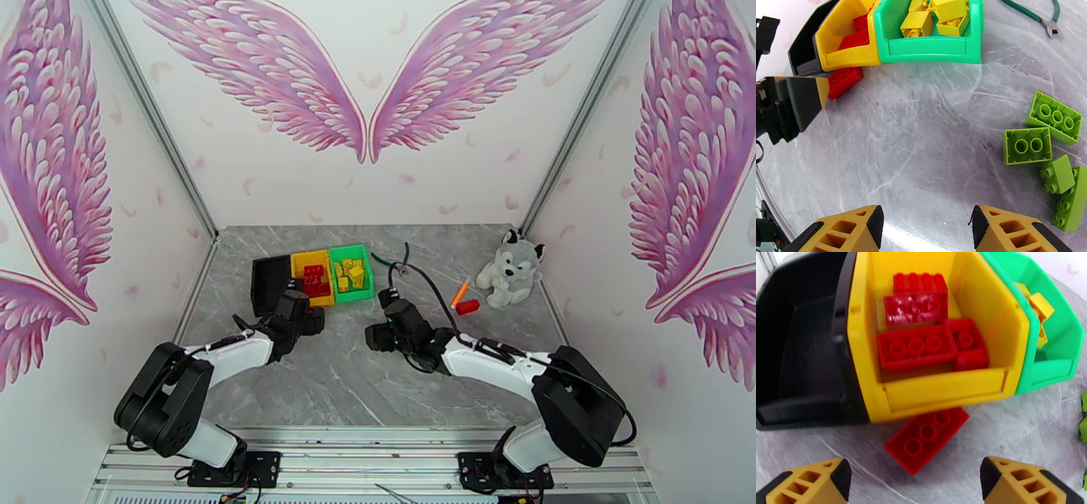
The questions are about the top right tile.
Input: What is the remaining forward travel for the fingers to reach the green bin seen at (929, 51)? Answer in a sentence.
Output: The forward distance from the fingertips along the approach axis to the green bin seen at (929, 51) is 5.4 inches.
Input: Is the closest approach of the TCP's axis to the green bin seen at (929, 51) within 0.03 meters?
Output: No.
